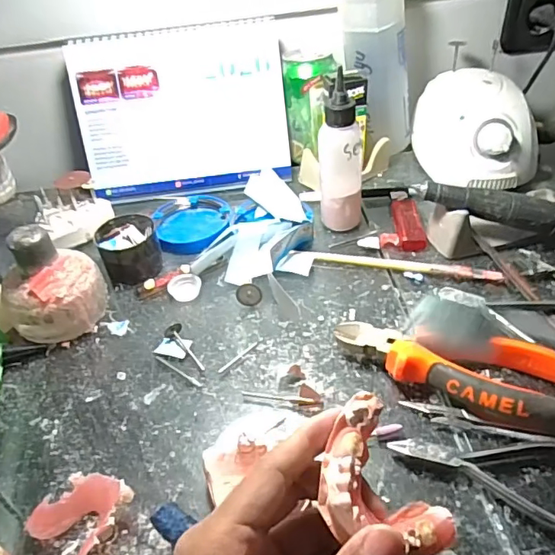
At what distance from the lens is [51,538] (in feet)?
0.94

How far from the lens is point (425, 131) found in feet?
1.81

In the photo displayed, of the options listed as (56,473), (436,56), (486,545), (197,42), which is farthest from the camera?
(436,56)

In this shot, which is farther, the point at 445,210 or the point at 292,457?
the point at 445,210

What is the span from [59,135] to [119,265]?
25.3 centimetres

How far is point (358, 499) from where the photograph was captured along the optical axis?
0.20 m

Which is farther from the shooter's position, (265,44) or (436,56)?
(436,56)

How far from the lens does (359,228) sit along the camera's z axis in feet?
1.59

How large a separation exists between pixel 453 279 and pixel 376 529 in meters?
0.27

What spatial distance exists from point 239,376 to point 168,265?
0.15 metres

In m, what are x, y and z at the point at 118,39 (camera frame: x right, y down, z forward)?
(-0.154, -0.231, 0.494)

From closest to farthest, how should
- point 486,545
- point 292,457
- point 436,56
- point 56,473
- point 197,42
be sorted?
point 292,457 → point 486,545 → point 56,473 → point 197,42 → point 436,56

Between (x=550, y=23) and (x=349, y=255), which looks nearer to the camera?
(x=349, y=255)

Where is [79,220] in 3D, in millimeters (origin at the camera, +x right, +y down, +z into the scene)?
(-191, -55, 493)

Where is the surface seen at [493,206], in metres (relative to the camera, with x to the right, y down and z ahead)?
(0.176, -0.058, 0.416)

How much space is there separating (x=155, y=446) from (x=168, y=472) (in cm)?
2.2

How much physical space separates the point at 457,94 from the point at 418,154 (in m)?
0.07

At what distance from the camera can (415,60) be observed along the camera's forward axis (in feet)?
1.87

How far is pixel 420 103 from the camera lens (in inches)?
22.27

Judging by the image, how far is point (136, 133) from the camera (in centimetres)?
51.8

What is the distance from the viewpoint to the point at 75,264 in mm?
398

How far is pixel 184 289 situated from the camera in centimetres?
43.2

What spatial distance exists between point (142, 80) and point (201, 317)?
0.25 meters
